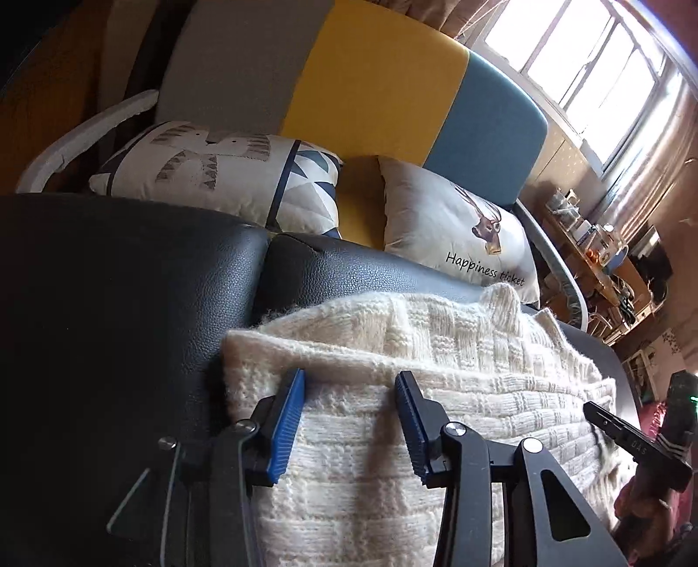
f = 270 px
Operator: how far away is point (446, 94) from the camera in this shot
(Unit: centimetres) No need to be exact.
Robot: 50 centimetres.
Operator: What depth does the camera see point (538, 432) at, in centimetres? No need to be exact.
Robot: 14 centimetres.
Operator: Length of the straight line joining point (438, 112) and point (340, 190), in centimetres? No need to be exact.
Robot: 34 centimetres.
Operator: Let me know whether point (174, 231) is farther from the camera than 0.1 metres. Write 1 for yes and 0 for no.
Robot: 1
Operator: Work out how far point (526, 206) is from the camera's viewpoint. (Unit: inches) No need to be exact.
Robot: 41 inches.
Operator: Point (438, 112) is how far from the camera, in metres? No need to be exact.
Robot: 0.54 metres.
